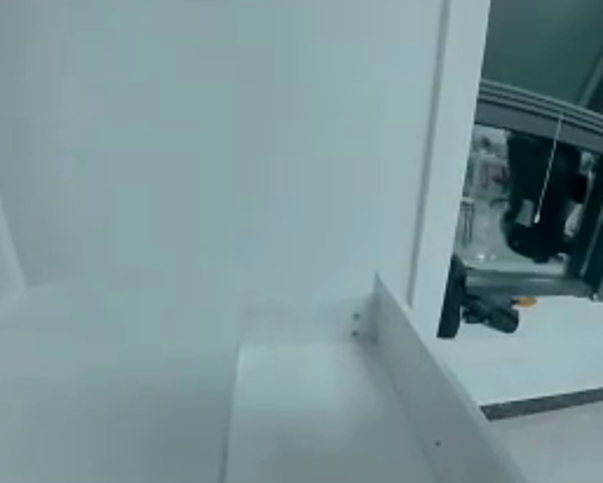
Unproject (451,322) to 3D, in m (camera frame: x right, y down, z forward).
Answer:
(0.436, 0.219, 0.963)

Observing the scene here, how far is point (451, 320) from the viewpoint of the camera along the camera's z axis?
3.150 ft

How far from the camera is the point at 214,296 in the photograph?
0.543 metres

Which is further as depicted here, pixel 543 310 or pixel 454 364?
pixel 543 310

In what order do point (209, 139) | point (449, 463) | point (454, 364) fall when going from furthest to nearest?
1. point (454, 364)
2. point (209, 139)
3. point (449, 463)

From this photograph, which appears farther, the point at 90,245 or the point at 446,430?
the point at 90,245

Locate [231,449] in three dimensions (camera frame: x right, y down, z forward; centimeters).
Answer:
(-8.6, 21.6, 34.3)

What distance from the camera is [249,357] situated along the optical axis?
1.680ft

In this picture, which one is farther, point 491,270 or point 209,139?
point 491,270

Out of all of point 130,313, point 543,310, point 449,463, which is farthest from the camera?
point 543,310

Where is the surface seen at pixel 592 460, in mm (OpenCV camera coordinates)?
(1008, 695, 797)

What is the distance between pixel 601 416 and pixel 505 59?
1.408 m

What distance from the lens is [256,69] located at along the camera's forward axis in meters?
0.742

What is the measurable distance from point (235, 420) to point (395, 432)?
19.1 cm

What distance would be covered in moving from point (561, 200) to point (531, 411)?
0.881 meters

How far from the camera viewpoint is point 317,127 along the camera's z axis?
0.782 meters

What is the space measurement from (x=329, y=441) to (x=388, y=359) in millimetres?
166

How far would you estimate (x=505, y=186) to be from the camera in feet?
3.982

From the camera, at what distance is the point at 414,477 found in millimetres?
285

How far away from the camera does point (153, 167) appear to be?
0.777 metres

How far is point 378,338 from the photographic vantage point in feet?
1.708

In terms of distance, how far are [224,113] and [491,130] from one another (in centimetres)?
85.8

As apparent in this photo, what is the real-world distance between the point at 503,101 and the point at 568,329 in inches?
31.86
